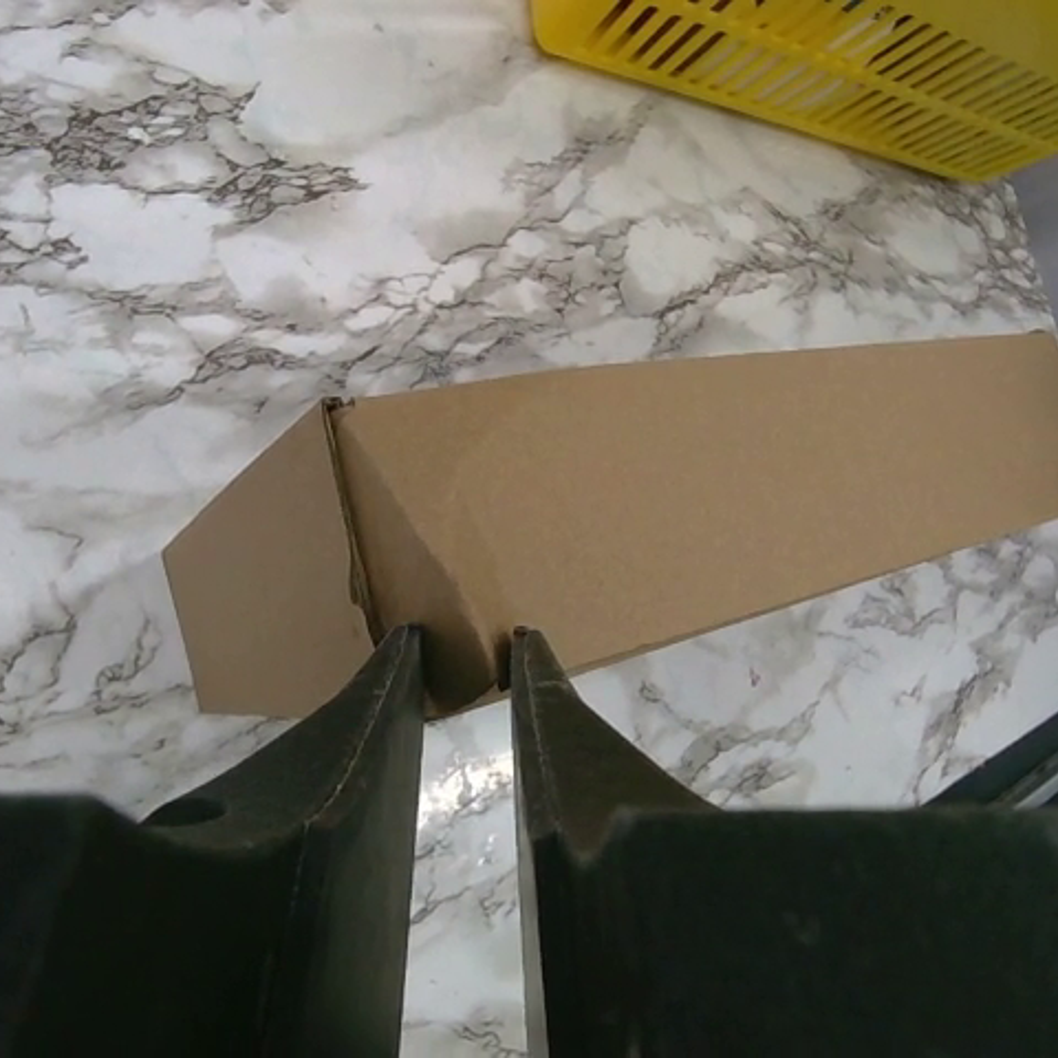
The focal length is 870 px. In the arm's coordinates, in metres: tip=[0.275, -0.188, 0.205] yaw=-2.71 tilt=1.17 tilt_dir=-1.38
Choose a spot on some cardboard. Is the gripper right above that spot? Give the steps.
Cardboard: at (627, 508)
Where the gripper would land: (462, 649)
Gap right in the picture ~ 0.038 m
Gap up in the picture ~ 0.031 m
Picture right, in the arm's axes = (cos(yaw), sin(yaw)) = (cos(-2.71), sin(-2.71)) = (-0.908, -0.418)
Picture up, in the arm's axes = (-sin(yaw), cos(yaw)) = (0.418, -0.908)
Move = gap right * picture right + gap up * picture up = 0.038 * (-0.908, -0.418) + 0.031 * (0.418, -0.908) = (-0.022, -0.044) m
Goal = tip + move = (0.275, -0.188) + (-0.022, -0.044) = (0.253, -0.232) m
Length of the move = sqrt((-0.022)**2 + (-0.044)**2) = 0.049 m
Lined up (within 0.02 m)? 0.049 >= 0.02, so no
